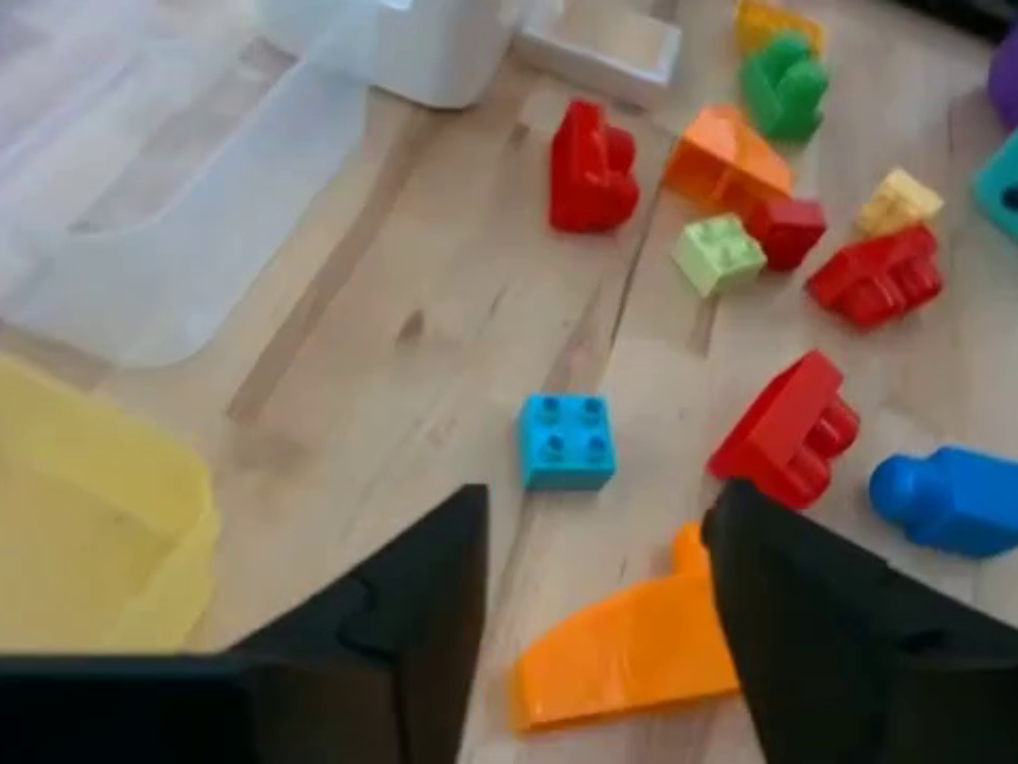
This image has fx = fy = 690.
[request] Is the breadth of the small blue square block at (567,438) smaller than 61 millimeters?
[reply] Yes
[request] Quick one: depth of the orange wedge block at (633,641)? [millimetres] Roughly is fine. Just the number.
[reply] 212
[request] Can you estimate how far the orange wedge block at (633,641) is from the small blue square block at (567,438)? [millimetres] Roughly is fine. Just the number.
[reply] 78
